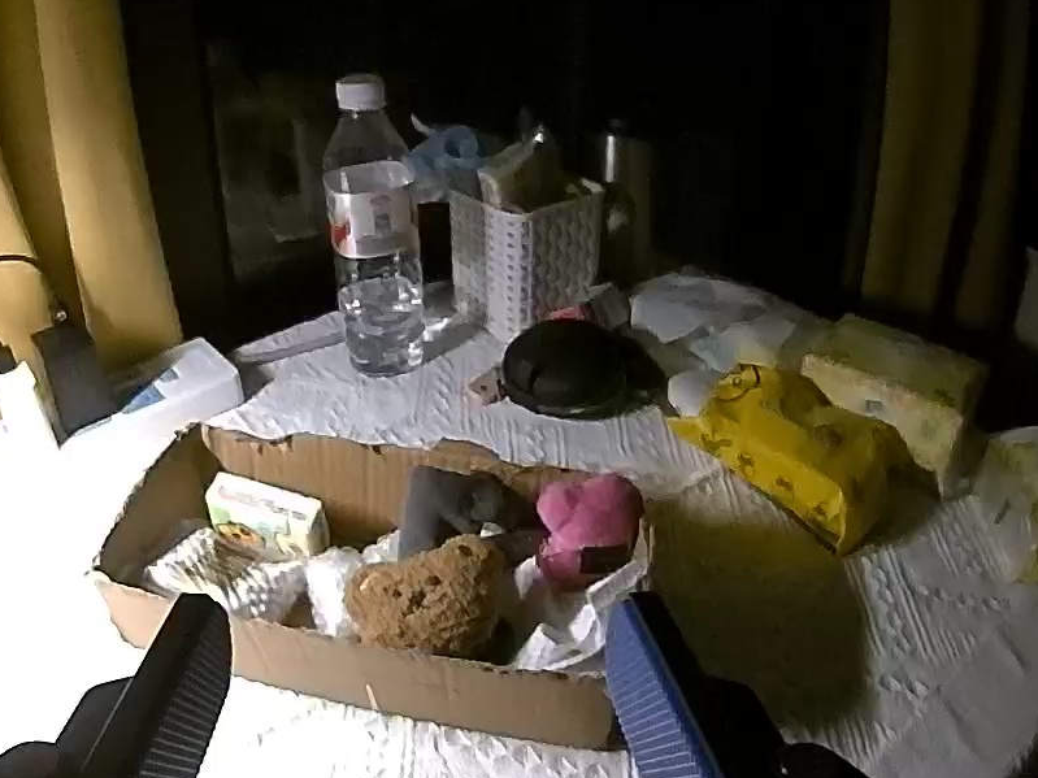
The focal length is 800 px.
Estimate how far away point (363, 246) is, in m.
0.554
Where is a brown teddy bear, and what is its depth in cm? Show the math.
Location: (430, 594)
Edge pixels: (421, 652), (436, 546)
Size in pixels = sqrt((436 - 421)**2 + (652 - 546)**2) = 107 px
Actual size ~ 4.9 cm
Depth = focal length * actual size / size in pixels = 800 * 4.9 / 107 = 36.6 cm
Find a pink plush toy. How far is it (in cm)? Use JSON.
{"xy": [586, 522], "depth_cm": 37.9}
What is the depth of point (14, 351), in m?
0.518
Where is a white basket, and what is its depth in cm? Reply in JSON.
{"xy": [521, 256], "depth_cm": 60.5}
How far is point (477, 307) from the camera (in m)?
0.676
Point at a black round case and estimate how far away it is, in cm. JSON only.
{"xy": [567, 373], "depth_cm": 54.6}
